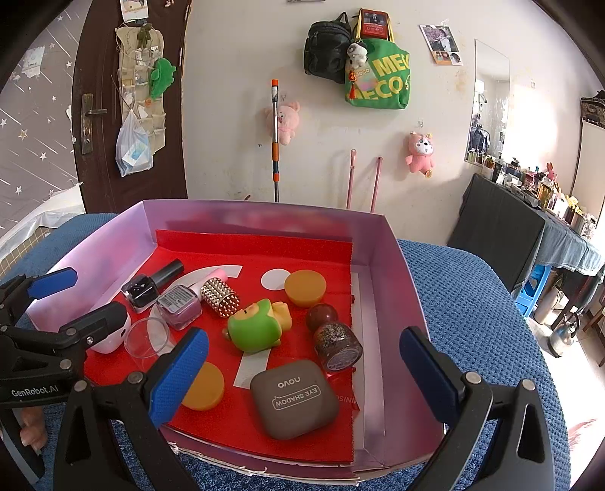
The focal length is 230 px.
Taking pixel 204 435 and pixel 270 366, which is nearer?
pixel 204 435

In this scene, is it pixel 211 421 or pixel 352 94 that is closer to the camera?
pixel 211 421

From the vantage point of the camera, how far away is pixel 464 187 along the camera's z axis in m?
1.127

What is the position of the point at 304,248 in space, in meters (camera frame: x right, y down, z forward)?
(0.002, -0.015, 0.253)

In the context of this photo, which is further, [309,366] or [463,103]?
[463,103]

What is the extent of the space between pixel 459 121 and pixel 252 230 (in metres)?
1.385

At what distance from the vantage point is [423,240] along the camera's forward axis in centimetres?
136.5

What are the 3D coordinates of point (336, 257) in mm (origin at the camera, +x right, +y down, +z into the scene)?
(37, -5, 252)

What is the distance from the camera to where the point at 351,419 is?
12.3cm

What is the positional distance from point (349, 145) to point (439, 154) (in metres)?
0.533

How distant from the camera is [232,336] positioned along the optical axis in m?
0.154

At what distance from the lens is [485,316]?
0.199 metres

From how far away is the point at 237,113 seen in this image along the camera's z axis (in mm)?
1066

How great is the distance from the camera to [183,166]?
1.263m

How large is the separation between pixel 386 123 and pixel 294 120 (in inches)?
18.98

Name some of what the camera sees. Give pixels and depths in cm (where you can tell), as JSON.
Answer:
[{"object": "green toy", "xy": [255, 329], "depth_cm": 14.9}, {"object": "purple box", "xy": [393, 264], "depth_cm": 17.8}, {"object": "dark cluttered table", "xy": [529, 234]}, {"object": "blue textured cloth", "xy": [473, 302], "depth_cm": 21.9}, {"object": "glitter jar", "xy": [337, 342], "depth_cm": 14.5}, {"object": "grey eye-shadow case", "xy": [295, 399], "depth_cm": 12.0}]

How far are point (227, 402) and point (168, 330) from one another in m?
0.087

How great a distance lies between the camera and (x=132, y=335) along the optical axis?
162 mm
